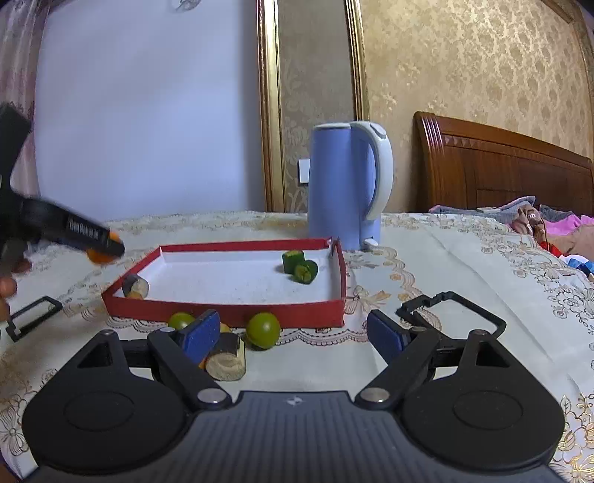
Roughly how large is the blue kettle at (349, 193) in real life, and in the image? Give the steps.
Physical span ~ 23.3 cm
Edges: (347, 250), (353, 120)
Span in pixels = sqrt((353 - 347)**2 + (250 - 120)**2) = 130 px
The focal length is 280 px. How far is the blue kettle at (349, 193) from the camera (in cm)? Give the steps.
Distance = focal length * physical span / span in pixels = 280 * 23.3 / 130 = 50.2 cm
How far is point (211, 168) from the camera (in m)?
1.076
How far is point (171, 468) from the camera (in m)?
0.033
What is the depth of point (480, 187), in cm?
101.6
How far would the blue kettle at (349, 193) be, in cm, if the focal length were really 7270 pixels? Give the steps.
Distance = focal length * physical span / span in pixels = 7270 * 23.3 / 130 = 1303.0 cm
